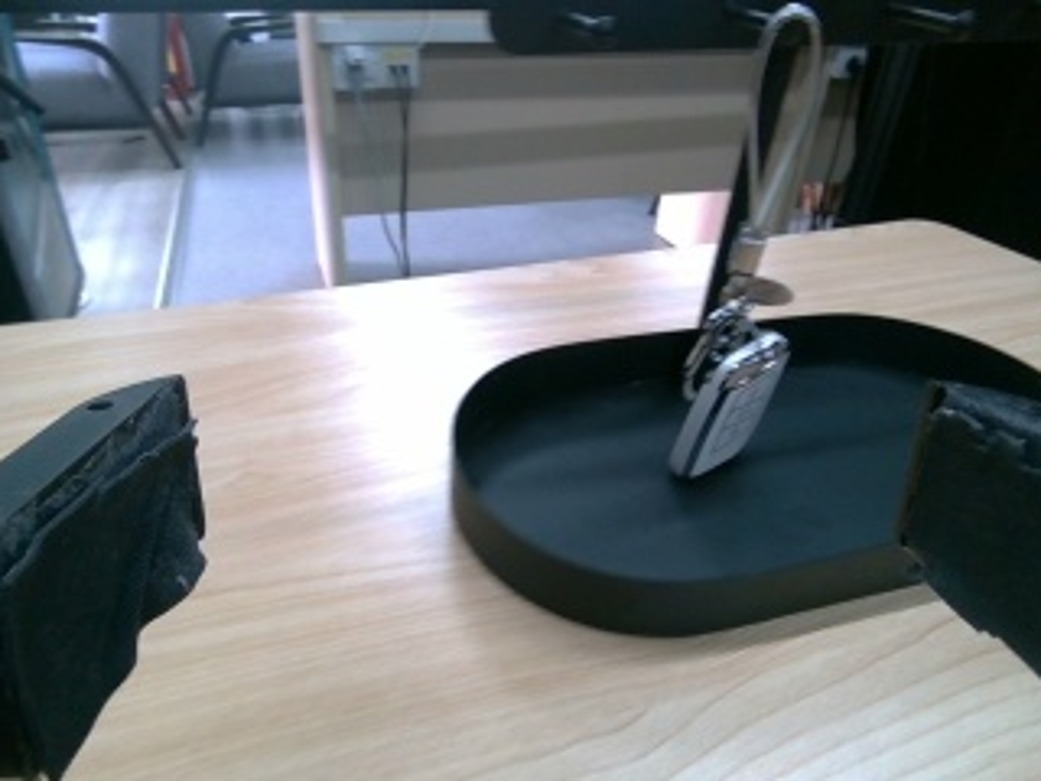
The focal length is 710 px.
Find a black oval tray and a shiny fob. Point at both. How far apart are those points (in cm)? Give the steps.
Black oval tray: at (645, 551), depth ≈ 27.7 cm
Shiny fob: at (730, 398), depth ≈ 28.4 cm
Offset across the image ≈ 7.0 cm
Depth offset = 28.4 − 27.7 = 0.7 cm
Total distance = √(offset across the image² + depth offset²) = √(7.0² + 0.7²) = 7.0 cm
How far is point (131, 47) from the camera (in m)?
2.838
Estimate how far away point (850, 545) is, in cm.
28.1
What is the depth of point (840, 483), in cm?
31.3
